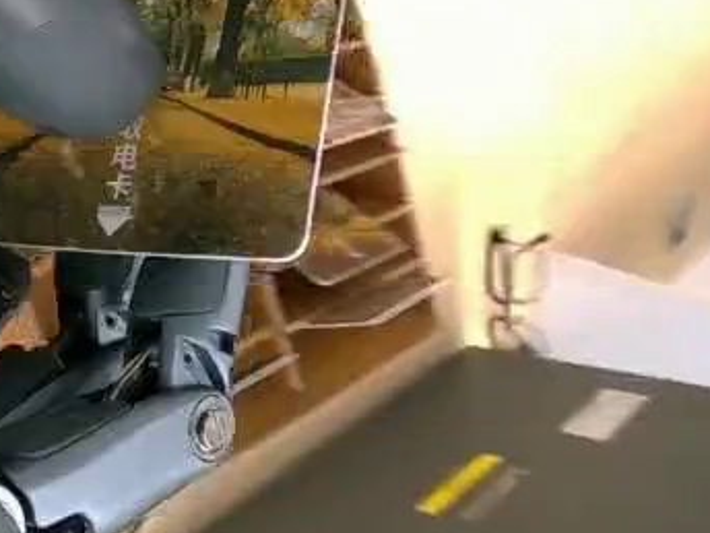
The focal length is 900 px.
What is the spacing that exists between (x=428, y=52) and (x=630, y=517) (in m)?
0.293

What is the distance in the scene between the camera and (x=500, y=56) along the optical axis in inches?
25.52

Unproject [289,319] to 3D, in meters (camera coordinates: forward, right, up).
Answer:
(0.359, -0.027, -0.021)

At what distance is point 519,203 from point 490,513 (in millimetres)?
271

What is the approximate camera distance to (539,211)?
76.7 cm

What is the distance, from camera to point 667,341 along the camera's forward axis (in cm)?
70.3

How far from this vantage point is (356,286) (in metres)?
0.378

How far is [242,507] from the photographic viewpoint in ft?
1.843

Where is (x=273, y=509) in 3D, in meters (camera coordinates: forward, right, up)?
(0.562, -0.052, -0.150)

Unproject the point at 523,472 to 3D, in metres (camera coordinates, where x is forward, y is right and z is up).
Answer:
(0.579, 0.096, -0.123)

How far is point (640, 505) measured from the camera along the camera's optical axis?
0.542 metres

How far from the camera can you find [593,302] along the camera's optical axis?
73.3 centimetres

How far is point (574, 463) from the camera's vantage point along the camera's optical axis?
1.902 ft

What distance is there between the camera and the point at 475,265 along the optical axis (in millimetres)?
715
